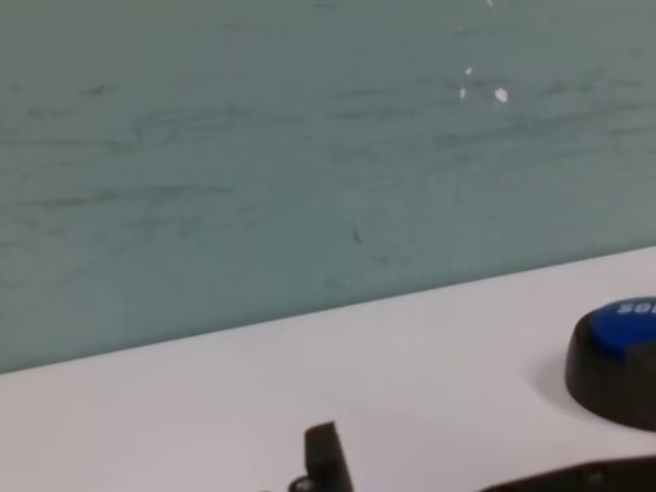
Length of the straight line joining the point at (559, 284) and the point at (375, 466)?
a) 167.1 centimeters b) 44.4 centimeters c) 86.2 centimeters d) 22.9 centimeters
d)
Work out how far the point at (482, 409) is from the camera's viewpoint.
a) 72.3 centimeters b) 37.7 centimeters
b)
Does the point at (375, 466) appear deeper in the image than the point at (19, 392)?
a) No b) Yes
a)
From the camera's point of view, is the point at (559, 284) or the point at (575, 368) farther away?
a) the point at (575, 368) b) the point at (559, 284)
b)
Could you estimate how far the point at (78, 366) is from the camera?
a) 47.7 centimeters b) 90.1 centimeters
a)
